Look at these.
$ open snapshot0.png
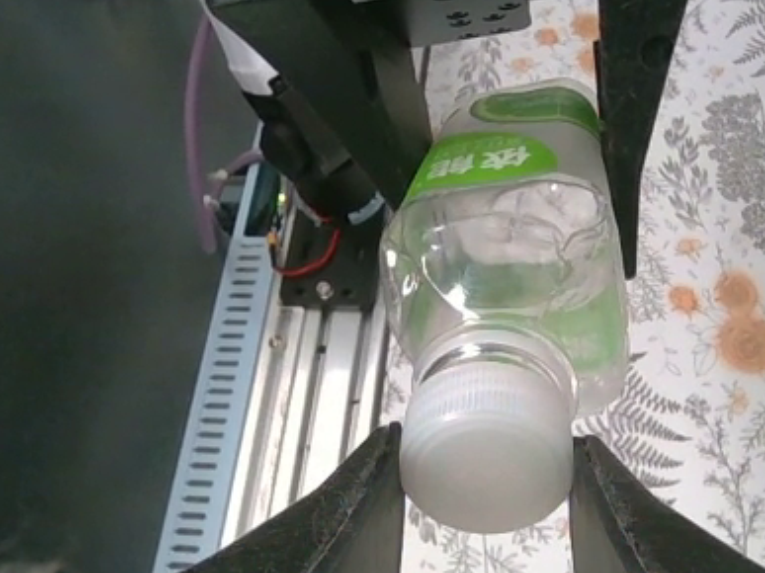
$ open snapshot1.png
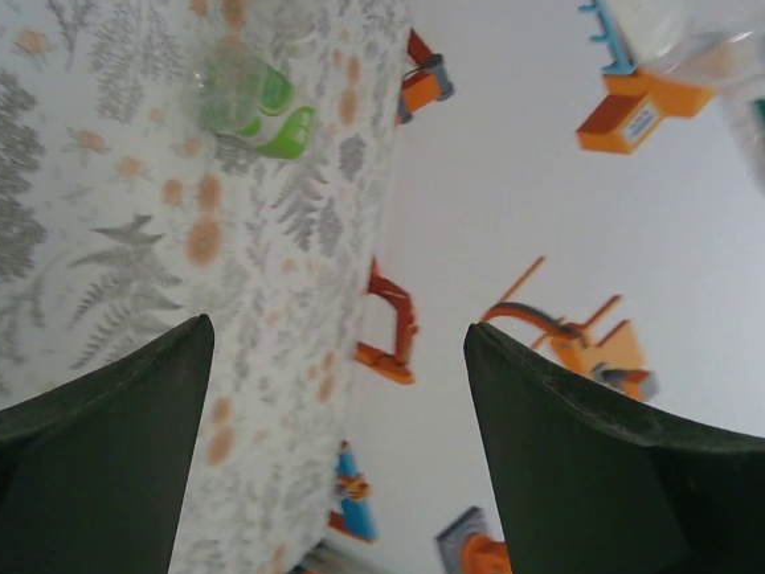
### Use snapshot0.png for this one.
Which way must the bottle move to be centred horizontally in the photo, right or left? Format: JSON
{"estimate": "left"}

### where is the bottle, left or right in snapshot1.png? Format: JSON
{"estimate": "left"}

